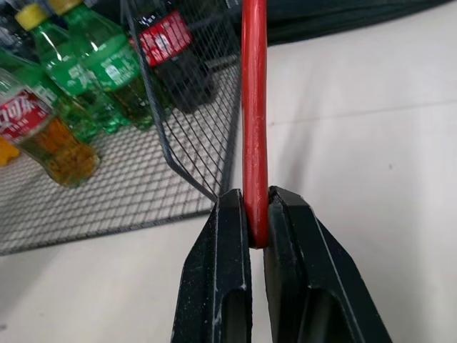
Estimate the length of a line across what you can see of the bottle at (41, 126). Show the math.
Actual size ≈ 5.6 cm
Opposite edges: (22, 151), (57, 108)
Size in pixels = sqrt((57 - 22)^2 + (151 - 108)^2) = 55 px
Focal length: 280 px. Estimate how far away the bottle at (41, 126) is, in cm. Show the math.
Distance = focal length * actual size / size in pixels = 280 * 5.6 / 55 = 28.5 cm
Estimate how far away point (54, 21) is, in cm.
30.7
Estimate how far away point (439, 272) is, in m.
0.132
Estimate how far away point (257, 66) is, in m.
0.092
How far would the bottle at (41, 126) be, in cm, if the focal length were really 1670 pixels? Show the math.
Distance = focal length * actual size / size in pixels = 1670 * 5.6 / 55 = 170.0 cm
